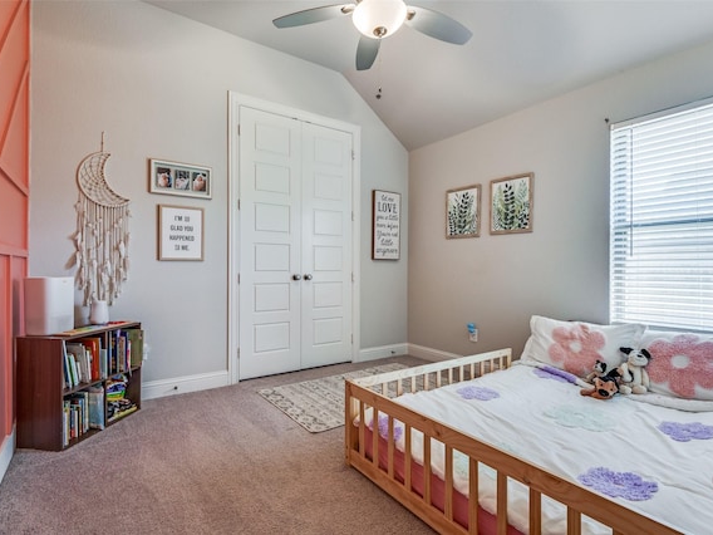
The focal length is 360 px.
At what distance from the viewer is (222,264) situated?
3.14m

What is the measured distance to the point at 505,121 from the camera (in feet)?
11.1

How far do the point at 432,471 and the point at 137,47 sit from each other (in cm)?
348

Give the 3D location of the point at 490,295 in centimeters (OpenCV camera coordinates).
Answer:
(127, 27, 352)

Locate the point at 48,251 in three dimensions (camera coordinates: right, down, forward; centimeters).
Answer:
(-214, -11, 243)

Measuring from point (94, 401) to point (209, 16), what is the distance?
3031 mm

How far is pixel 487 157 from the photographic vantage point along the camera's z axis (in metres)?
3.54

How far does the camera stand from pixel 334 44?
11.0 feet

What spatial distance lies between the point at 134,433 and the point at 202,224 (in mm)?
1631

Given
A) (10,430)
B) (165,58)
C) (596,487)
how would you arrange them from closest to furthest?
(596,487) → (10,430) → (165,58)

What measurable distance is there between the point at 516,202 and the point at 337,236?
1.76 meters

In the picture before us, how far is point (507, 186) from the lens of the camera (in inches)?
132

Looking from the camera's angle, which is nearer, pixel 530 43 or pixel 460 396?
pixel 460 396

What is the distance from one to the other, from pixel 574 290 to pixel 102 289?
11.8ft

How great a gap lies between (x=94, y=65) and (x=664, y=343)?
4.21 meters

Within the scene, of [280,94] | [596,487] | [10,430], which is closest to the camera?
[596,487]

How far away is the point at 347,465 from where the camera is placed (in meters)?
1.89

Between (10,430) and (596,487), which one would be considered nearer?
(596,487)

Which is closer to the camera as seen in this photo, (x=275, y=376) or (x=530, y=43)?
(x=530, y=43)

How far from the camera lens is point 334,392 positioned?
3.00 metres

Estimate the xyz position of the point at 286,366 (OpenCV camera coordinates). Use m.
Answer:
(-0.69, 0.96, 3.51)

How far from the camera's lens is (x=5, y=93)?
186cm

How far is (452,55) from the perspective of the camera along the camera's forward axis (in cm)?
311
